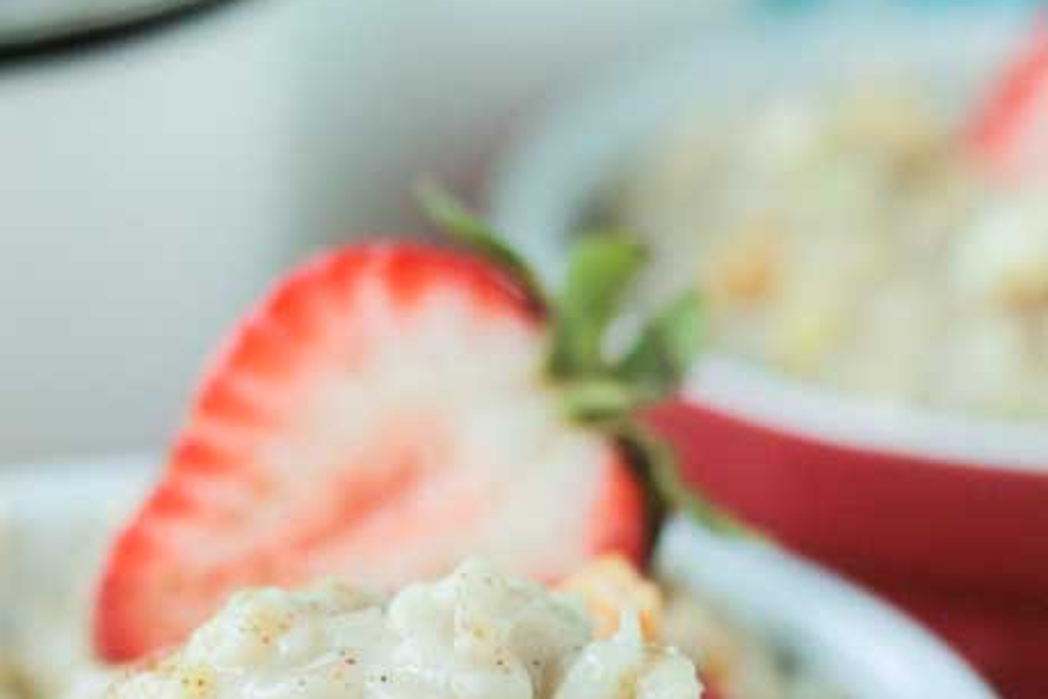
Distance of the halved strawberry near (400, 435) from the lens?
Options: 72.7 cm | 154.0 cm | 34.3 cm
34.3 cm
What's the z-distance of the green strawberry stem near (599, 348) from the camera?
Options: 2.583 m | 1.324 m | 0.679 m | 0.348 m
0.348 m
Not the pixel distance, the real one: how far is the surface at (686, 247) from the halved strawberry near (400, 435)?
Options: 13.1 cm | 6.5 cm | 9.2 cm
9.2 cm
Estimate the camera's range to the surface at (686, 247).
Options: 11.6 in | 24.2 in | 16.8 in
16.8 in
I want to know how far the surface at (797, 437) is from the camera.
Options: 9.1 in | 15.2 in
15.2 in
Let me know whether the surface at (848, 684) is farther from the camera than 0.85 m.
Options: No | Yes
No
